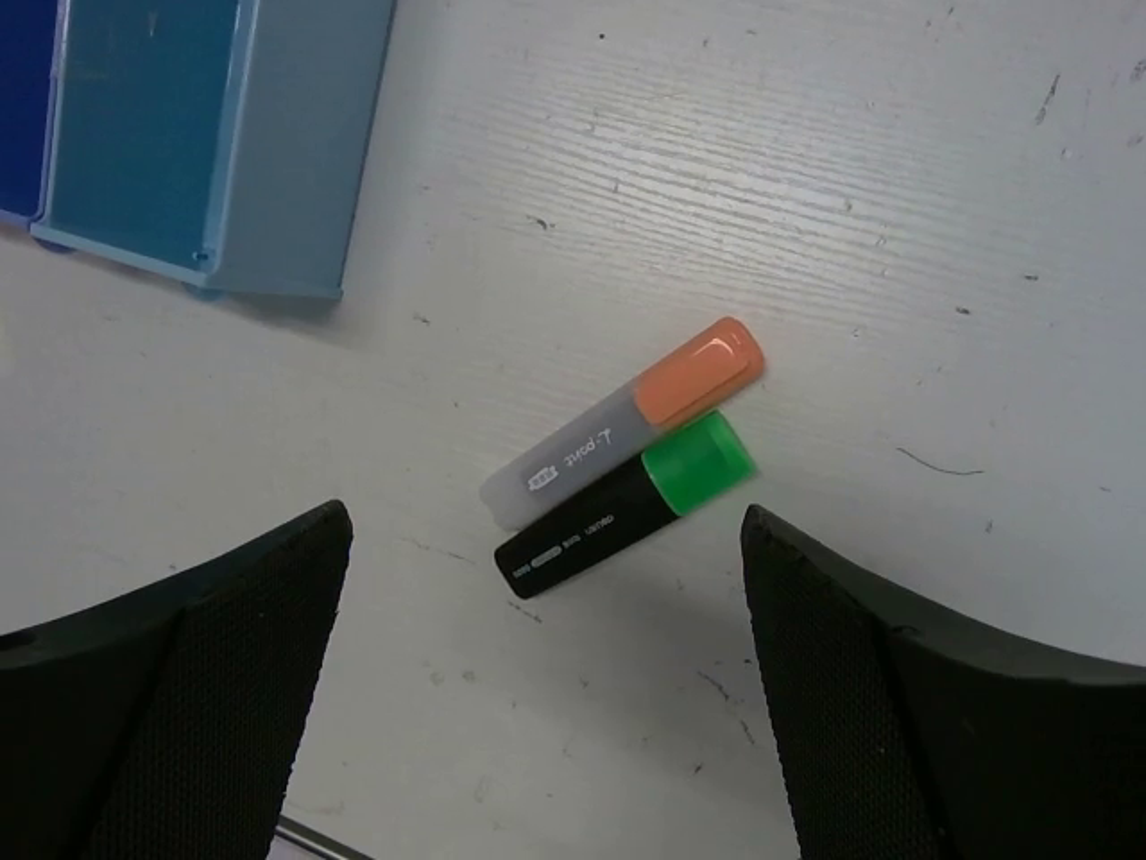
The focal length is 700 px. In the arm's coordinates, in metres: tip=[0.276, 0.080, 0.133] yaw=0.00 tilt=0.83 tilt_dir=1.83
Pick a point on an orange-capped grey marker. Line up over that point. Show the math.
Orange-capped grey marker: at (718, 362)
Spot straight below the gripper: (637, 459)
Gap right in the image ~ 0.028 m
Gap up in the image ~ 0.034 m
Image right, in the arm's axes = (cos(yaw), sin(yaw)) = (cos(0.00), sin(0.00)) = (1.000, 0.000)
Image up, in the arm's axes = (-sin(yaw), cos(yaw)) = (0.000, 1.000)
Move = gap right * image right + gap up * image up = 0.028 * (1.000, 0.000) + 0.034 * (0.000, 1.000) = (0.028, 0.034) m
Goal = tip + move = (0.276, 0.080) + (0.028, 0.034) = (0.304, 0.114) m
Length of the move = sqrt(0.028**2 + 0.034**2) = 0.044 m
Lined up before moving (within 0.02 m)? 0.044 >= 0.02, so no
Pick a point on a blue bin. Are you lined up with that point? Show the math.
Blue bin: at (33, 79)
Spot straight below the gripper: (637, 459)
Gap right in the image ~ -0.199 m
Gap up in the image ~ 0.129 m
Image right, in the arm's axes = (cos(yaw), sin(yaw)) = (cos(0.00), sin(0.00)) = (1.000, 0.000)
Image up, in the arm's axes = (-sin(yaw), cos(yaw)) = (0.000, 1.000)
Move = gap right * image right + gap up * image up = -0.199 * (1.000, 0.000) + 0.129 * (0.000, 1.000) = (-0.199, 0.129) m
Goal = tip + move = (0.276, 0.080) + (-0.199, 0.129) = (0.077, 0.209) m
Length of the move = sqrt((-0.199)**2 + 0.129**2) = 0.237 m
Lined up (within 0.02 m)? 0.237 >= 0.02, so no
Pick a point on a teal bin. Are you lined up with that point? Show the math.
Teal bin: at (212, 126)
Spot straight below the gripper: (637, 459)
Gap right in the image ~ -0.177 m
Gap up in the image ~ 0.131 m
Image right, in the arm's axes = (cos(yaw), sin(yaw)) = (cos(0.00), sin(0.00)) = (1.000, 0.000)
Image up, in the arm's axes = (-sin(yaw), cos(yaw)) = (0.000, 1.000)
Move = gap right * image right + gap up * image up = -0.177 * (1.000, 0.000) + 0.131 * (0.000, 1.000) = (-0.177, 0.131) m
Goal = tip + move = (0.276, 0.080) + (-0.177, 0.131) = (0.099, 0.211) m
Length of the move = sqrt((-0.177)**2 + 0.131**2) = 0.220 m
Lined up (within 0.02 m)? 0.220 >= 0.02, so no
